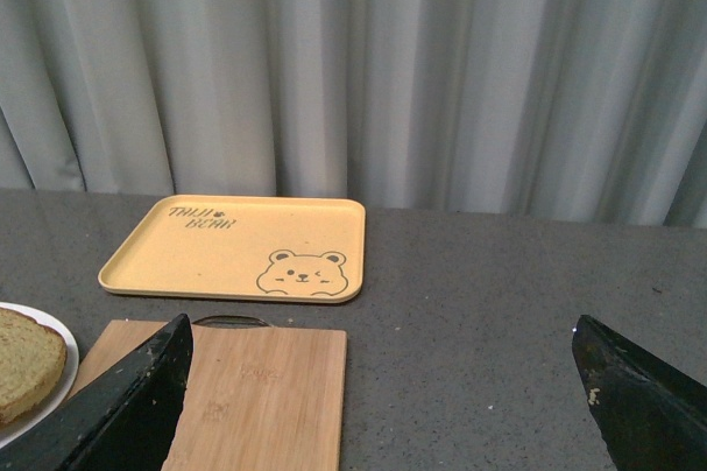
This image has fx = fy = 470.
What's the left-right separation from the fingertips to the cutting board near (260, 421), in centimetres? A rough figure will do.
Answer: My estimate is 7 centimetres left.
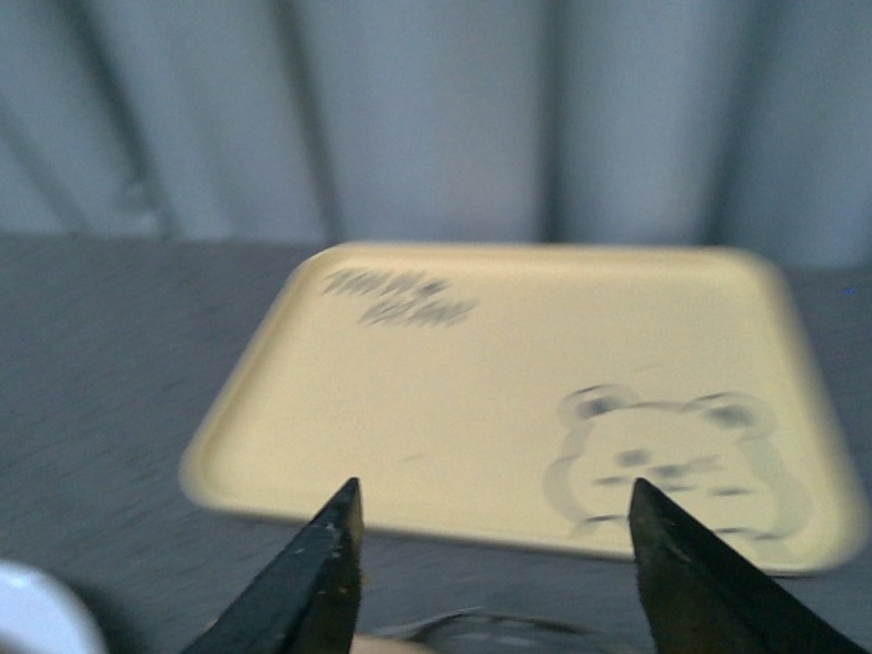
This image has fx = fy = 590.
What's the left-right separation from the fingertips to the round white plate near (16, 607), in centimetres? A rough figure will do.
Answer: My estimate is 18 centimetres left.
